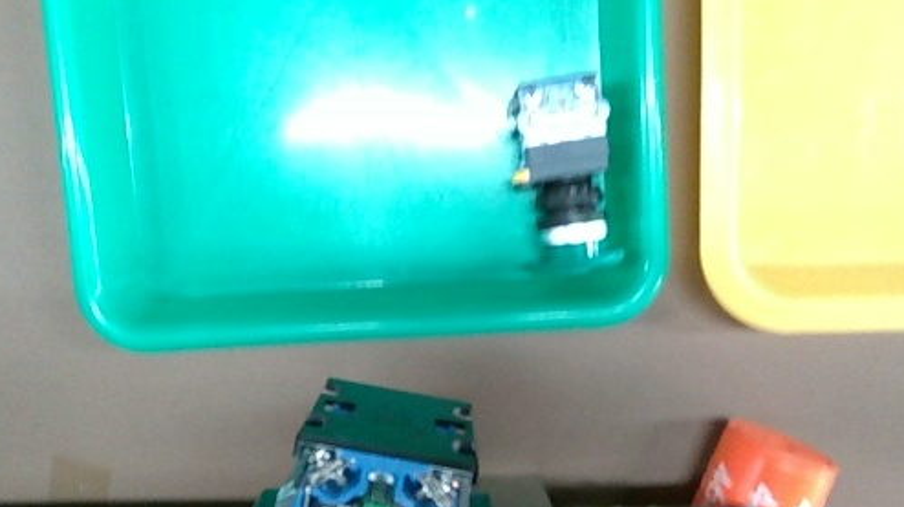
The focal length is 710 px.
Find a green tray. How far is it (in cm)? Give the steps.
Position in the image: (299, 26)
Opposite edges: (55, 93), (660, 76)
Size in the image = sqrt((660 - 55)**2 + (93 - 76)**2) = 605 px
Real size ~ 24.9 cm
Distance = focal length * real size / size in the image = 710 * 24.9 / 605 = 29.2 cm
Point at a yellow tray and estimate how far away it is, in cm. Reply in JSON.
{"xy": [855, 165], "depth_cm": 30.6}
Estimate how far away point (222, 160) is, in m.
0.317
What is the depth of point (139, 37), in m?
0.312
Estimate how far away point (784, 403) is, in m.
0.321
